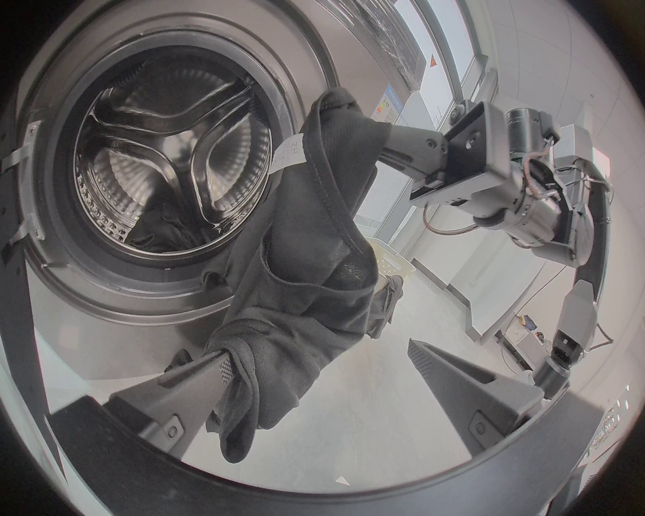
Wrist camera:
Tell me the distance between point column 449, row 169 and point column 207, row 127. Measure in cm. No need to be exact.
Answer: 47 cm.
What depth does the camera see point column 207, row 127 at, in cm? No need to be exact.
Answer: 29 cm.
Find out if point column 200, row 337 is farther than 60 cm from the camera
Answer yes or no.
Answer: No.
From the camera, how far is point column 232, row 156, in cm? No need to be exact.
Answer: 40 cm.
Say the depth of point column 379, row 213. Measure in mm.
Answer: 1782 mm.
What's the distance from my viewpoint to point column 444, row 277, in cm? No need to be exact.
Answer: 199 cm.
